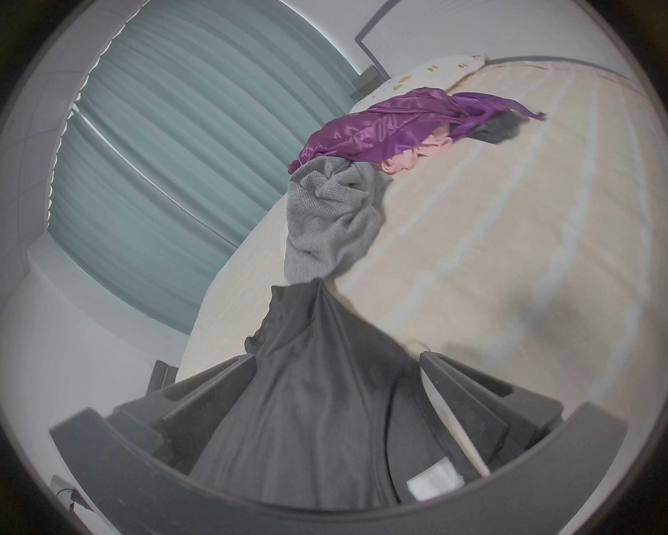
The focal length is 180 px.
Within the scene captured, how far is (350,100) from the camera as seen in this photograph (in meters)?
1.13

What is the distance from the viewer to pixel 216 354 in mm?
401

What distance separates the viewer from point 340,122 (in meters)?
0.28

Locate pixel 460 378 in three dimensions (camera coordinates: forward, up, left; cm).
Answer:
(5.6, -4.4, -5.1)

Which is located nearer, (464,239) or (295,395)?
(464,239)

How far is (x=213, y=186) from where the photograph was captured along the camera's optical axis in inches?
47.11

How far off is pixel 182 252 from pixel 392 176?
193.0cm

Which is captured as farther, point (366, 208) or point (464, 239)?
point (366, 208)

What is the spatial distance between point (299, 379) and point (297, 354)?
2.9cm

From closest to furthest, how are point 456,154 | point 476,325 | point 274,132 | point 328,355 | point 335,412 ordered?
point 476,325 < point 335,412 < point 328,355 < point 456,154 < point 274,132

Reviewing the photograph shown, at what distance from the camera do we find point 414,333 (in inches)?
5.23

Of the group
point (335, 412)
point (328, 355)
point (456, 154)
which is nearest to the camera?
point (335, 412)

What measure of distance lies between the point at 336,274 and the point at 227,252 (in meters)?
1.62

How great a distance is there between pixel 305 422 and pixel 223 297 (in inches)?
27.16

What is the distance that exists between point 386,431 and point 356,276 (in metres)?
0.16

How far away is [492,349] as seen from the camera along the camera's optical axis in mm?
87

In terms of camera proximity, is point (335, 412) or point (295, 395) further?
point (295, 395)

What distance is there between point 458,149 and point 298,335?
1.143 feet

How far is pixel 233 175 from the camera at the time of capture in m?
1.19

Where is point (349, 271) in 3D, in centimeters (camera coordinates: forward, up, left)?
(22.7, -0.6, -2.0)

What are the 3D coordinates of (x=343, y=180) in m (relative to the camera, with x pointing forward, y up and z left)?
(0.212, 0.108, -0.012)

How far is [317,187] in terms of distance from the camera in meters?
0.23

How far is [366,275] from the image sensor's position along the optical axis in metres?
0.20
